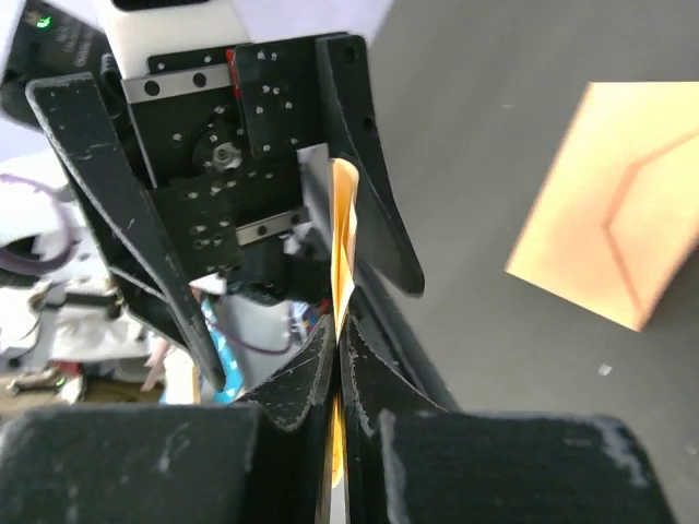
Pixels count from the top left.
Ranking the surface at (x=508, y=313) and the surface at (x=296, y=416) by depth, the farther comes out as the surface at (x=508, y=313).
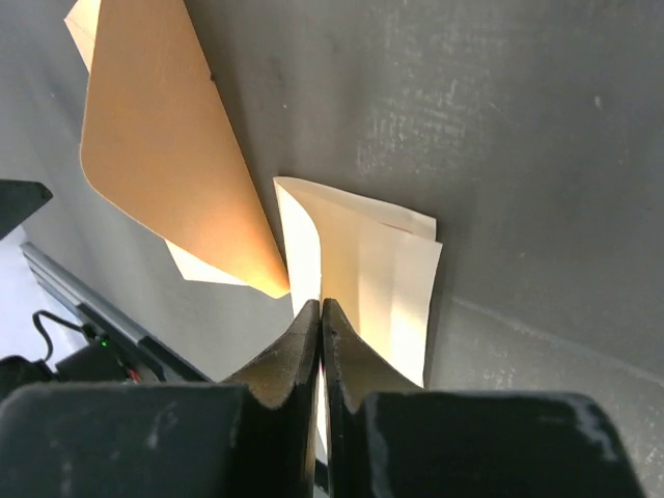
Ranking the surface at (x=116, y=109) and the surface at (x=61, y=134) by depth, the farther comes out as the surface at (x=61, y=134).
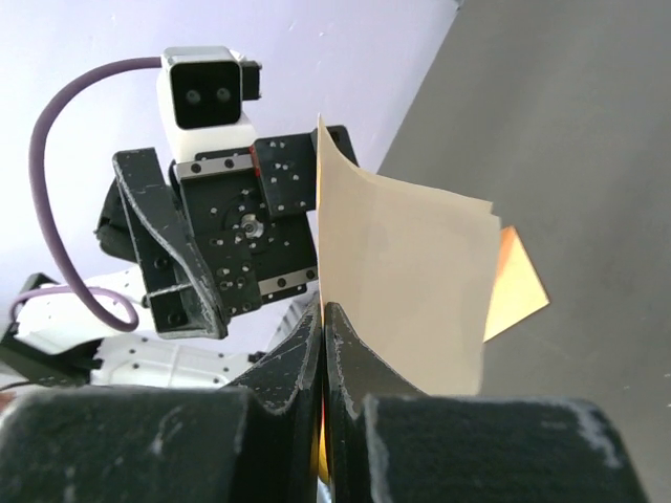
Ranking the surface at (x=438, y=62) and the surface at (x=550, y=101) by depth, the farther comes out as the surface at (x=438, y=62).
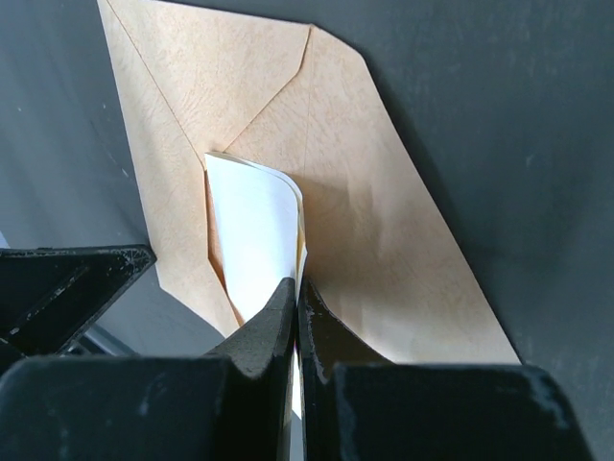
Ranking the surface at (x=515, y=32) and the surface at (x=344, y=200) by depth, the farther comes out as the surface at (x=344, y=200).
